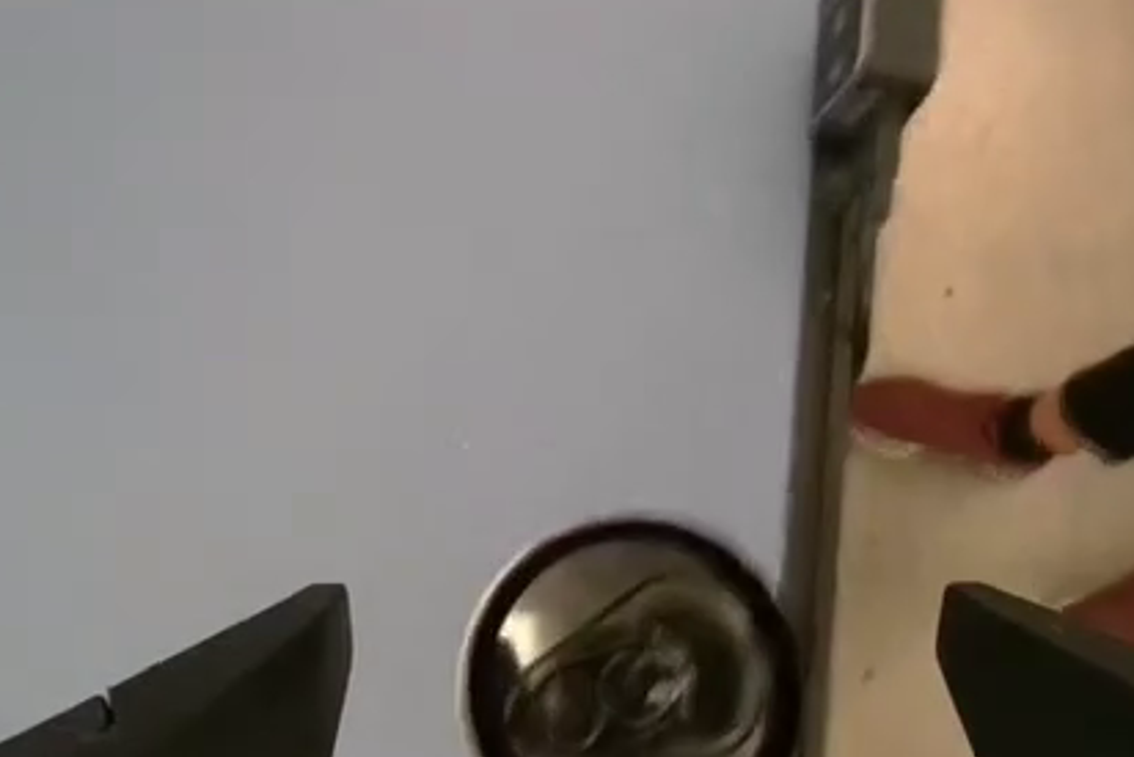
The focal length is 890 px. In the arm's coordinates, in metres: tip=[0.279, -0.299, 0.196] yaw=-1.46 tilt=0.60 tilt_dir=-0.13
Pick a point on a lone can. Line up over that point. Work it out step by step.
Lone can: pixel (634, 686)
Going straight down, the gripper lands at: (586, 637)
Offset right in the picture ≈ 0.008 m
Offset up in the picture ≈ -0.008 m
Picture right, in the arm's axes = (cos(yaw), sin(yaw)) = (cos(-1.46), sin(-1.46)) = (0.111, -0.994)
Picture up, in the arm's axes = (-sin(yaw), cos(yaw)) = (0.994, 0.111)
Move = offset right · picture right + offset up · picture up = 0.008 · (0.111, -0.994) + (-0.008) · (0.994, 0.111) = (-0.007, -0.009) m
New position = tip + move = (0.279, -0.299) + (-0.007, -0.009) = (0.272, -0.308) m
Distance to move = √((-0.007)² + (-0.009)²) = 0.011 m
Lined up before moving (within 0.02 m)? 0.011 < 0.02, so yes
